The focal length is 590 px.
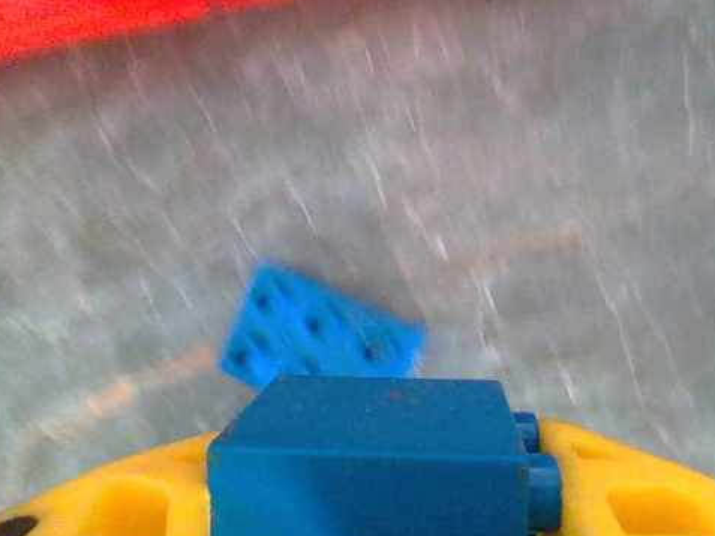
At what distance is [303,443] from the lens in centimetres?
7.5

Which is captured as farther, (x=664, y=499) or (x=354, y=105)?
(x=354, y=105)

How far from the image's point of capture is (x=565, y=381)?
0.15 metres

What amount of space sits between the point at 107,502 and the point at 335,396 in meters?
0.03

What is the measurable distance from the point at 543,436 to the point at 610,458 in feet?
0.04

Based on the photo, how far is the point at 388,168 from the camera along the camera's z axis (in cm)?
17.1

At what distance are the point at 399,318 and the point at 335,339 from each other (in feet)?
0.08

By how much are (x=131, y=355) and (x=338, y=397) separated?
0.402 ft

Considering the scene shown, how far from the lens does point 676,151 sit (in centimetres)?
14.8

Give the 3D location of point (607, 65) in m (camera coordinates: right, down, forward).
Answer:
(0.069, -0.056, 0.154)

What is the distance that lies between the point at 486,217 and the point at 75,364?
5.55 inches

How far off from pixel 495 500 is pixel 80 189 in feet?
0.59

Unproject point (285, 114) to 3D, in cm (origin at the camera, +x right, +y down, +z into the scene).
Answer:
(-2.2, -4.8, 18.2)

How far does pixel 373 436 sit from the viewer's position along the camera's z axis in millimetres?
77

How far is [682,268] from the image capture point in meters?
0.15

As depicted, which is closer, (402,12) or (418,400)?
(418,400)

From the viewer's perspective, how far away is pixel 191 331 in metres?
0.19

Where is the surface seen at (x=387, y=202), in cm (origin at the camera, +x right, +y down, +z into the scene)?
(0.9, -1.9, 17.1)

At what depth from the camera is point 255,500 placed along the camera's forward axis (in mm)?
74

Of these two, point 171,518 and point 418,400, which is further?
point 418,400

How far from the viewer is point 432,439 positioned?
0.08m

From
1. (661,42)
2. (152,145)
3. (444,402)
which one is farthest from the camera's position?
(152,145)

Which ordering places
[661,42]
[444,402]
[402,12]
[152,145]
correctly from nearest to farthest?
[444,402] → [661,42] → [402,12] → [152,145]
